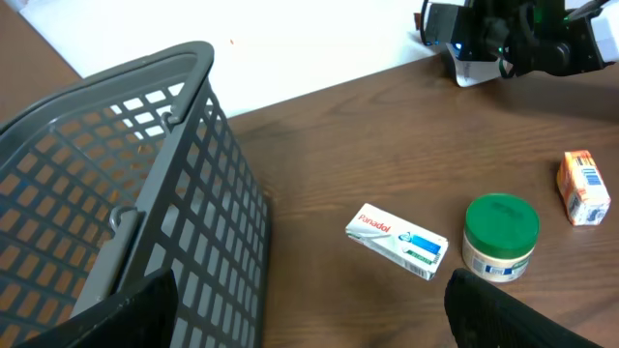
Operator: side-to-side offset of the white Panadol box seen at (413, 246) from fingertips
Answer in cm.
Robot: Right: 12.2 cm.
Operator: which way to nudge the arm for the green-lidded jar seen at (501, 226), left or right
Robot: Right.
Operator: Is the gripper going to be short of the small orange box seen at (578, 178) even after moving 10 cm in the direction it points? (Y/N)
Robot: Y.
Operator: Looking at the gripper, is the small orange box seen at (578, 178) off to its left or its right?
Robot: Right.
Operator: Tell me whether the jaws would still fall short of the green-lidded jar seen at (501, 226) once pushed 10 cm along their axis. (Y/N)
Robot: Y.
